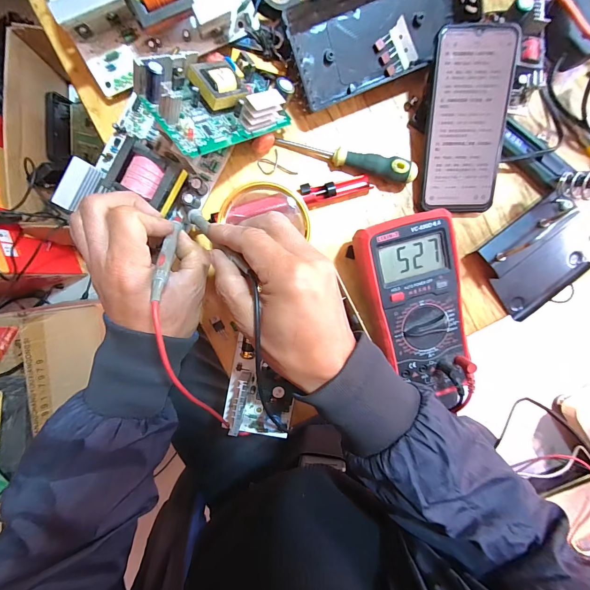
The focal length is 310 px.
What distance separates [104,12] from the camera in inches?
10.19

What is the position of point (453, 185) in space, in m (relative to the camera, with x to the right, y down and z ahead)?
(0.164, -0.114, 0.321)

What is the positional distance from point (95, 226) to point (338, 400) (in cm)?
21.5

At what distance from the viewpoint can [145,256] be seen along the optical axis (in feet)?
0.76

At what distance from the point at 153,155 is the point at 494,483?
38.8 centimetres

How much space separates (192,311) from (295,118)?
0.740 feet

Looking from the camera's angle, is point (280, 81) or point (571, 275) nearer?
point (280, 81)

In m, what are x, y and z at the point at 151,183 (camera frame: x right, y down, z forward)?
(-0.129, -0.100, 0.279)

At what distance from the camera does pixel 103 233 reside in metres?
0.23

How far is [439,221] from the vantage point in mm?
284

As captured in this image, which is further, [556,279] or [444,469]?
[556,279]

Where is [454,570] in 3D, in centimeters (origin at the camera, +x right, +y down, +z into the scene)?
(10.8, 18.7, 21.0)

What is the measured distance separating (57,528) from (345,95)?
445mm

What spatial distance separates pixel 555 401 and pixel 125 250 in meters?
1.22

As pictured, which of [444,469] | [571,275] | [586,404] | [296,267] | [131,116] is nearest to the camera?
[296,267]

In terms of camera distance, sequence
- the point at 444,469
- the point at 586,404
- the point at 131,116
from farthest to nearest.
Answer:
the point at 586,404
the point at 131,116
the point at 444,469

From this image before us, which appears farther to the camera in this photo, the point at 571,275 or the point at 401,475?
the point at 571,275

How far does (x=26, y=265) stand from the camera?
2.068 ft

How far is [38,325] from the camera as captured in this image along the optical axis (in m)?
0.51

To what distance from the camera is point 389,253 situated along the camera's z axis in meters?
0.29

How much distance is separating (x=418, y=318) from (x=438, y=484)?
0.14 m

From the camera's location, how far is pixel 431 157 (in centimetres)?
31.3

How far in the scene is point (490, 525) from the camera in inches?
8.75
